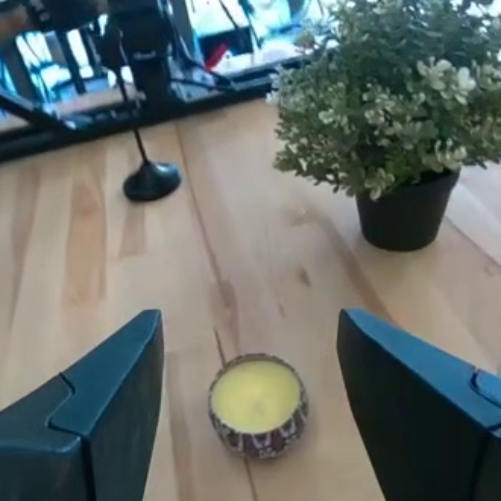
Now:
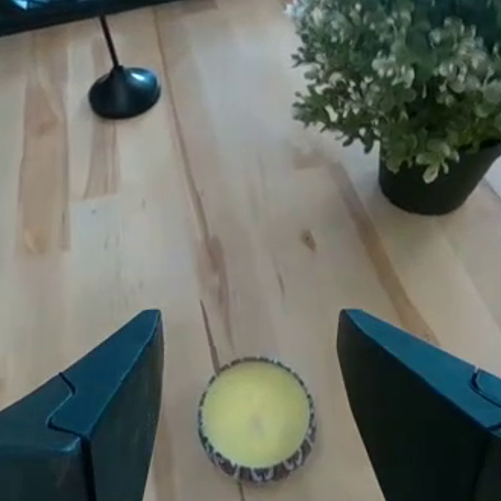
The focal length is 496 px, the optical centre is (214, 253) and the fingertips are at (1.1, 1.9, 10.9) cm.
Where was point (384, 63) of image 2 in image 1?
[326, 114]
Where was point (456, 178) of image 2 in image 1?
[421, 216]
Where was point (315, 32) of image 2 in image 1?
[286, 109]
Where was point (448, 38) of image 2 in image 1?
[372, 96]
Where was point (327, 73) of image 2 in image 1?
[297, 135]
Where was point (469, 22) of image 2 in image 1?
[384, 84]
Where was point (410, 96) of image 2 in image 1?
[353, 140]
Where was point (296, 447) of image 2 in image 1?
[289, 415]
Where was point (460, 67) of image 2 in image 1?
[378, 111]
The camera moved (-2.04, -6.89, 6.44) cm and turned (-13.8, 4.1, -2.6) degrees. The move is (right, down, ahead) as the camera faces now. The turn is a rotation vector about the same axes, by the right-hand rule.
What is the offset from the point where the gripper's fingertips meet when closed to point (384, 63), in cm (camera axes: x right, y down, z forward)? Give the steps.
Match in image 1: (326, 114)
Lens distortion: small
Without the rotation = (326, 114) rotated by (13.8, -4.1, 2.6) degrees = (308, -19)
Parallax in y = -19 - 63 = -82 px
Pixels from centre = -19 - 253 = -272 px
Depth = (focal length · move down - pixels from centre · move ahead) / parallax = (496 · (-6.89) - (-272) · 6.44) / (-82) = (-3417.44 - (-1751.68)) / (-82) = -1665.76 / (-82) = 20.3 cm
Right of the camera = (x - centre x) · depth / focal length = (384 - 214) · 20.3 / 496 = 7.0 cm
Down from the camera = (y - centre y) · depth / focal length = (63 - 253) · 20.3 / 496 = -7.8 cm
From the fingertips = (right, down, depth) - fingertips = (7.0, -7.8, 20.3) - (1.1, 1.9, 10.9) = (5.9, -9.7, 9.4) cm
If I closed now, would that point be between the fingertips? no
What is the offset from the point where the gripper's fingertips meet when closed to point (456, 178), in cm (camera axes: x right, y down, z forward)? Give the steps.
Match in image 1: (421, 216)
Lens distortion: small
Without the rotation = (421, 216) rotated by (13.8, -4.1, 2.6) degrees = (393, 103)
Parallax in y = 103 - 178 = -75 px
Pixels from centre = 103 - 253 = -150 px
Depth = (focal length · move down - pixels from centre · move ahead) / parallax = (496 · (-6.89) - (-150) · 6.44) / (-75) = (-3417.44 - (-966)) / (-75) = -2451.44 / (-75) = 32.7 cm
Right of the camera ≈ 16.1 cm
Down from the camera ≈ -5.0 cm
From the fingertips = (right, down, depth) - fingertips = (16.1, -5.0, 32.7) - (1.1, 1.9, 10.9) = (15.0, -6.9, 21.8) cm
If I closed now, would that point be between the fingertips? no
